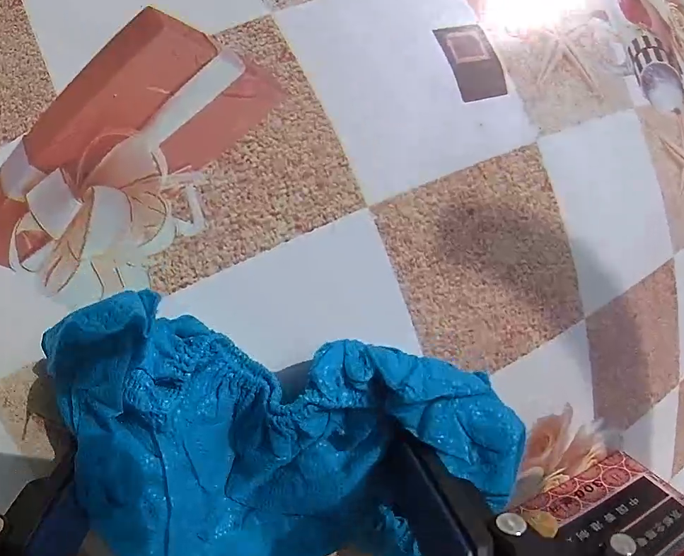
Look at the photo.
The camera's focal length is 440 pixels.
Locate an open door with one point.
Not in this picture.
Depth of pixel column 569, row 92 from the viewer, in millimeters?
132 mm.
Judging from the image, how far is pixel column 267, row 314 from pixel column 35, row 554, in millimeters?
83 mm.
